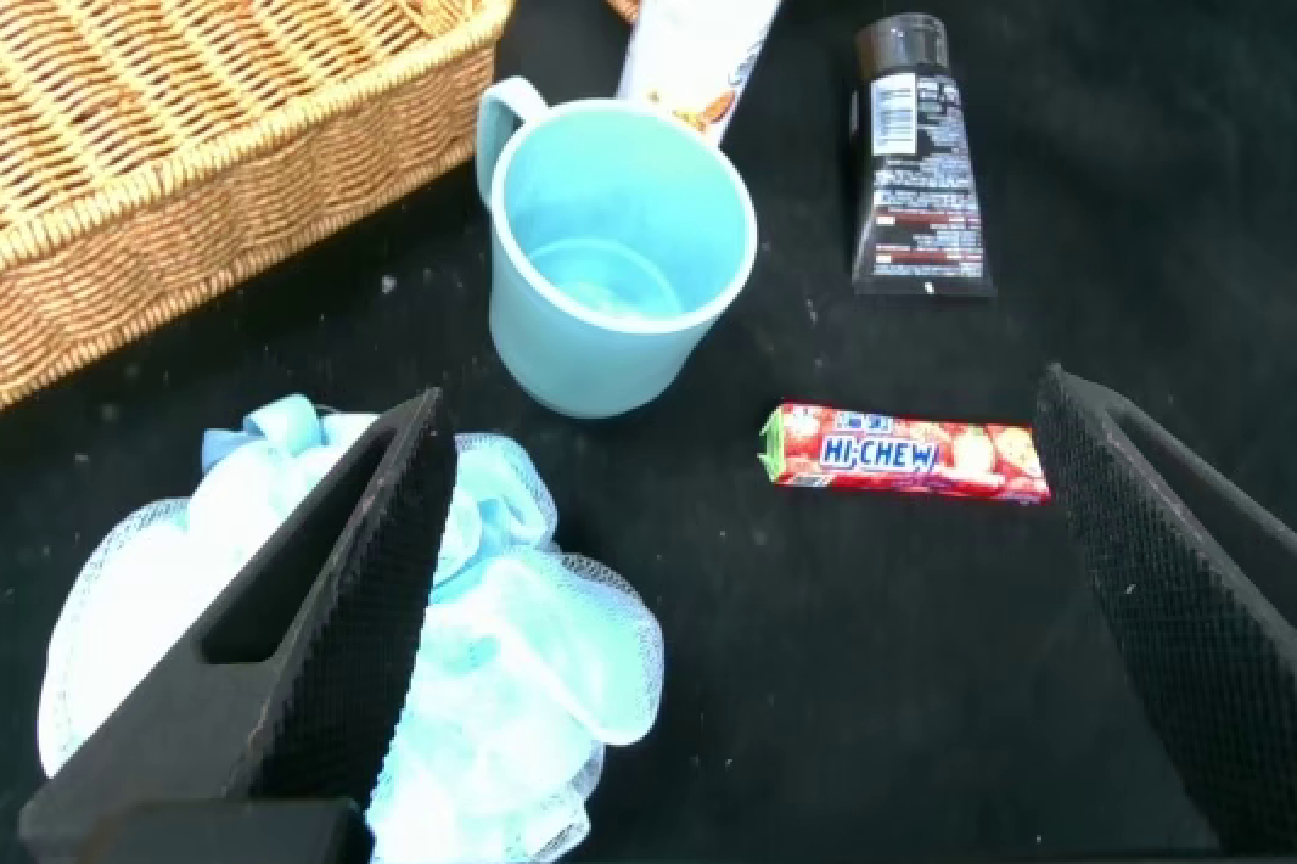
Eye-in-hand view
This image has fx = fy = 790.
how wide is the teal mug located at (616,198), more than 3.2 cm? Yes
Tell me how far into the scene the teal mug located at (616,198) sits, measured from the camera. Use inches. 10.8 in
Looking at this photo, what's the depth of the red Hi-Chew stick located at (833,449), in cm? 30.5 cm
